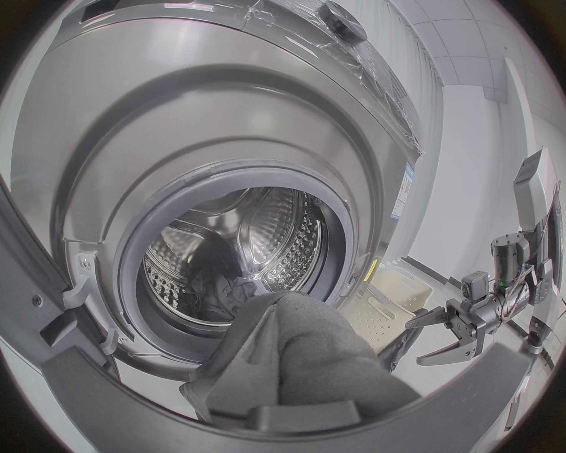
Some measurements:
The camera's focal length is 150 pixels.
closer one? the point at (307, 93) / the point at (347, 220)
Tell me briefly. The point at (307, 93) is in front.
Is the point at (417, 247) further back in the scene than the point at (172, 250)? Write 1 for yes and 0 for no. 1
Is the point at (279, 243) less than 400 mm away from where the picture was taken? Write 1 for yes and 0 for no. 0
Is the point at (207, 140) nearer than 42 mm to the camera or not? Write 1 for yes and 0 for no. 0
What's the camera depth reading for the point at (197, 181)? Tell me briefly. About 98 mm from the camera.
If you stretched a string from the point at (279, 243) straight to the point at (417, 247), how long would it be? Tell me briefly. 2323 mm
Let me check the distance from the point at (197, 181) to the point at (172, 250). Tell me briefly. Around 396 mm.
